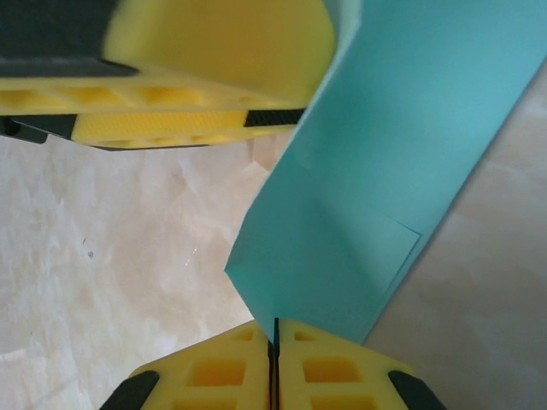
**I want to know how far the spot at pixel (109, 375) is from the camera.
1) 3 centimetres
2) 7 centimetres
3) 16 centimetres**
3

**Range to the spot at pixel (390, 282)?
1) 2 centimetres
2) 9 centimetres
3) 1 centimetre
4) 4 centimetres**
2

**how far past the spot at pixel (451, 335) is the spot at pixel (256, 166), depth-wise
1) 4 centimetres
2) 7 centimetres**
1

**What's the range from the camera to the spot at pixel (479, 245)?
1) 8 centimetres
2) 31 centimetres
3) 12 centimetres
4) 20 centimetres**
1

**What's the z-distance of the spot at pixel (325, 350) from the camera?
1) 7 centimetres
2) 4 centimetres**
1

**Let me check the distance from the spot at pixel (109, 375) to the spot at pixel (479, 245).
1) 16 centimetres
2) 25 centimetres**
1

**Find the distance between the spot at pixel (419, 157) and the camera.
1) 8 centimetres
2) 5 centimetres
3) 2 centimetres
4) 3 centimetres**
1

